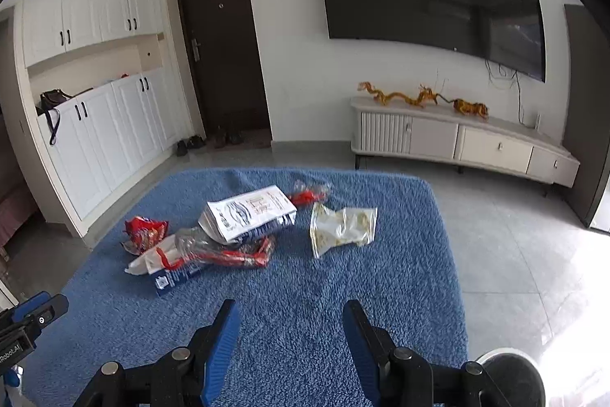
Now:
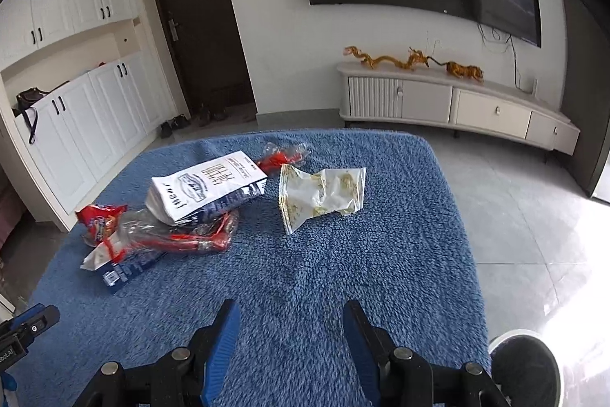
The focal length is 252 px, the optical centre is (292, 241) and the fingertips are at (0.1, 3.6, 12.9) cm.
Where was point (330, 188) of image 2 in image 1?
[349, 223]
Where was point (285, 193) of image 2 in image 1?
[315, 226]
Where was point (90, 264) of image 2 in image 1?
[139, 269]
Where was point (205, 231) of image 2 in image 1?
[248, 251]
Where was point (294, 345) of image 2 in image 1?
[321, 339]
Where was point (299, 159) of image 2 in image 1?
[323, 196]
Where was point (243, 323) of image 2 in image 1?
[281, 323]
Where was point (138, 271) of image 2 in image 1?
[185, 279]
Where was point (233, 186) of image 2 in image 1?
[271, 216]
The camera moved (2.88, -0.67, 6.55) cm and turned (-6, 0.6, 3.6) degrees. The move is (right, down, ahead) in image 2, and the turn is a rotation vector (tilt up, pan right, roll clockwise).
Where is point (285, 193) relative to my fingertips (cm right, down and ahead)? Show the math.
In image 1: (315, 226)
Lens distortion: small
With the camera's turn undone = (315, 226) rotated by (6, -0.6, -3.6) degrees = (311, 198)
Parallax in x = 311 - 285 = 26 px
Pixels from centre = 311 - 292 = 19 px
Depth = (focal length · move right - pixels from centre · move ahead) / parallax = (252 · 2.88 - 19 · 6.55) / 26 = (725.76 - 124.45) / 26 = 601.31 / 26 = 23.1 cm
Right of the camera = (x - centre x) · depth / focal length = (285 - 292) · 23.1 / 252 = -0.6 cm
Down from the camera = (y - centre y) · depth / focal length = (193 - 241) · 23.1 / 252 = -4.4 cm
Offset = (right, down, depth) - fingertips = (-0.6, -4.4, 23.1) - (0.1, 3.6, 12.9) = (-0.7, -8.0, 10.2) cm
If I closed now, would that point be between the fingertips? no
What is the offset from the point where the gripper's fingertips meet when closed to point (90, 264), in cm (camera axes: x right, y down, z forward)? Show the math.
In image 1: (139, 269)
Lens distortion: too large to triangulate
Depth by eye ≈ 23.0 cm
Right of the camera ≈ -24.2 cm
Down from the camera ≈ 2.8 cm
Offset = (right, down, depth) - fingertips = (-24.2, 2.8, 23.0) - (0.1, 3.6, 12.9) = (-24.3, -0.8, 10.1) cm
If I closed now, would that point be between the fingertips? no
